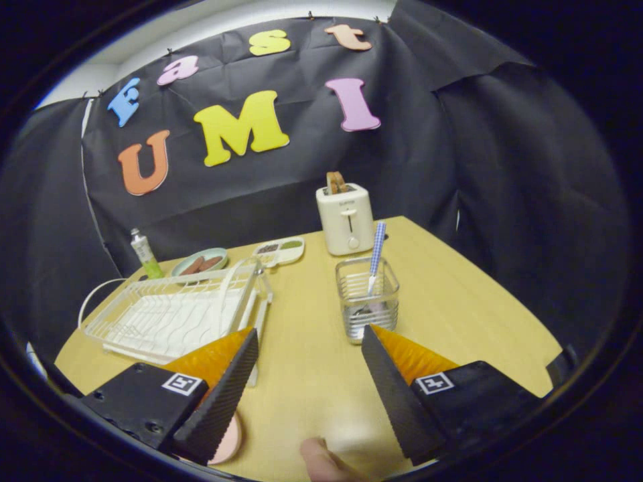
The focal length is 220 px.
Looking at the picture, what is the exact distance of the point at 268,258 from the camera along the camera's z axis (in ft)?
1.935

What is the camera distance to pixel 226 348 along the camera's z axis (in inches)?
4.06

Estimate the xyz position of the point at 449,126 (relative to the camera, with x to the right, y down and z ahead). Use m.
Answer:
(0.571, -0.582, 0.692)

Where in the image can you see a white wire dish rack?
(172, 314)

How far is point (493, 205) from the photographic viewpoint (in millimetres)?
601

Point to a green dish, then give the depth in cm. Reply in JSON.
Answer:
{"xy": [201, 262], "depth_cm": 63.1}

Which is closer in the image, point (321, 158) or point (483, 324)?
point (483, 324)

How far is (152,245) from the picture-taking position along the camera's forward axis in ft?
2.525

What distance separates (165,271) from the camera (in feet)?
2.118

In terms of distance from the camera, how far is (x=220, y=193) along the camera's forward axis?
763 millimetres

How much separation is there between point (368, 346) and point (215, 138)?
90.1cm

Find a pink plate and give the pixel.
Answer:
[230, 442]

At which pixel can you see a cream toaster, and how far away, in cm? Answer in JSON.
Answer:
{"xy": [345, 217], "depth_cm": 49.4}

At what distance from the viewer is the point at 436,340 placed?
0.239 metres

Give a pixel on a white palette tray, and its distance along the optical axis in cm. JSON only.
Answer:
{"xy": [280, 252], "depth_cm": 61.4}

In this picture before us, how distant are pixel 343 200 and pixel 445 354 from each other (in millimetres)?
404

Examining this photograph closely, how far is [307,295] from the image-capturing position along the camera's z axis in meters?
0.414

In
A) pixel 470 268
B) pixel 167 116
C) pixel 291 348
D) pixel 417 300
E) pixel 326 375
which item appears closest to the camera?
pixel 326 375

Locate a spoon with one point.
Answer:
(376, 256)

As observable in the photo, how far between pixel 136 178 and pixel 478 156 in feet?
4.695

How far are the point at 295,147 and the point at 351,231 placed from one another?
475 millimetres

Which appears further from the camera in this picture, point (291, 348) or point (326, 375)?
point (291, 348)

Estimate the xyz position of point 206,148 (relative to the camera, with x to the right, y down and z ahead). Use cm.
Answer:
(-45.0, -42.8, 69.2)
